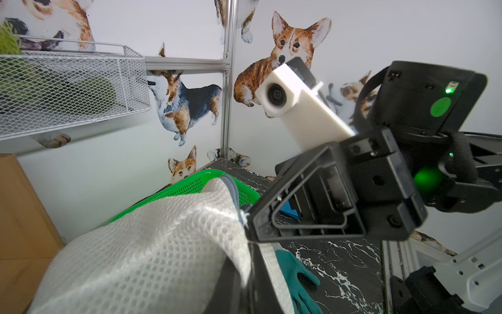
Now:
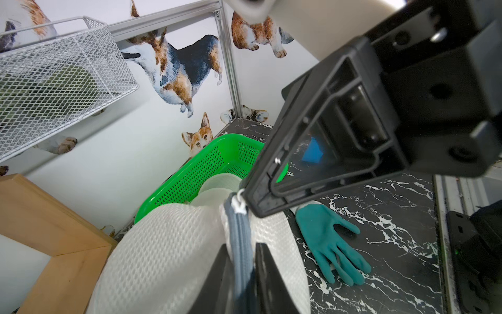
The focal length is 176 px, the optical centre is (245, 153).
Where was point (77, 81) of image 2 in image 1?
[101, 90]
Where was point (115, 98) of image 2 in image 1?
[129, 112]
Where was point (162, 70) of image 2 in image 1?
[169, 100]
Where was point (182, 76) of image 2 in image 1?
[184, 110]
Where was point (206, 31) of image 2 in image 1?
[213, 82]
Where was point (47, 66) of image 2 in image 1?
[84, 72]
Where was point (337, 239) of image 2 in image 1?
[300, 288]
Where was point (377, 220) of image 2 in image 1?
[335, 275]
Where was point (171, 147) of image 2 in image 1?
[156, 169]
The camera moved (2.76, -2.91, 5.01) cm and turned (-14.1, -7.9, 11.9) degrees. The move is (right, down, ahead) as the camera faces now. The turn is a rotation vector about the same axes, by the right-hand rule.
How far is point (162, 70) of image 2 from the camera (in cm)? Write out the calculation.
In image 1: (169, 100)
Lens distortion: small, but non-square pixels can throw off triangulation
Estimated depth ≈ 53.1 cm
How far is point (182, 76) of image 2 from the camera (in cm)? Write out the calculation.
In image 1: (184, 110)
Lens distortion: small, but non-square pixels can throw off triangulation
Estimated depth ≈ 59.3 cm
